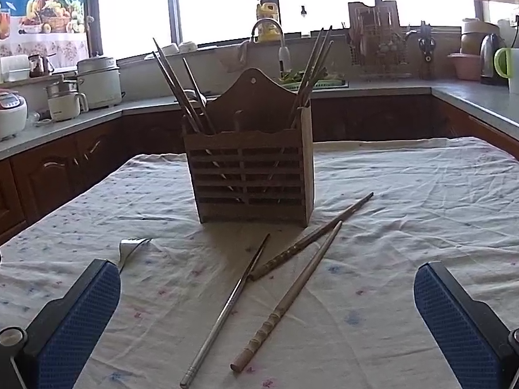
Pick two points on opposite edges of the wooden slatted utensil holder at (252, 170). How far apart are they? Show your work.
True size ≈ 19.1 cm
Edge pixels: (248, 69), (248, 220)
Size in pixels = 220 − 69 = 151 px
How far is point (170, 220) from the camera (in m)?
0.453
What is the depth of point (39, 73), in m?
1.678
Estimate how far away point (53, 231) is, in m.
0.441
